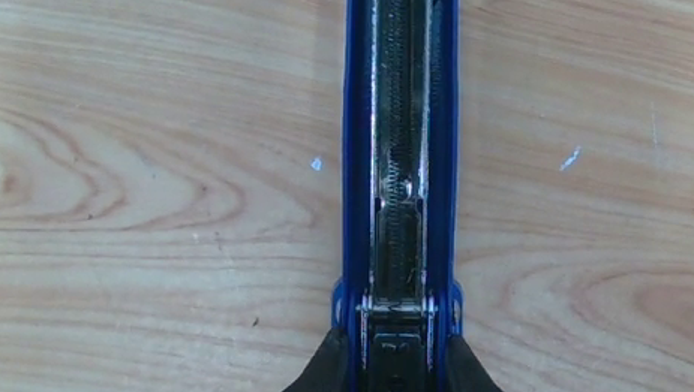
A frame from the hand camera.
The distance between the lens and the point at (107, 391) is 16.4 centimetres.
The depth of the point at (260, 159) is 16.4 centimetres.
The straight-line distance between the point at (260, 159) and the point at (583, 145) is 8.2 centimetres.
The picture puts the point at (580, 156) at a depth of 16.3 centimetres.
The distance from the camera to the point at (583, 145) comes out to 16.3 centimetres.
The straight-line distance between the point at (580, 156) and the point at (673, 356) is 5.9 centimetres.
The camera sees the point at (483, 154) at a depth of 16.3 centimetres.
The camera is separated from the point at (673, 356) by 16.1 centimetres.
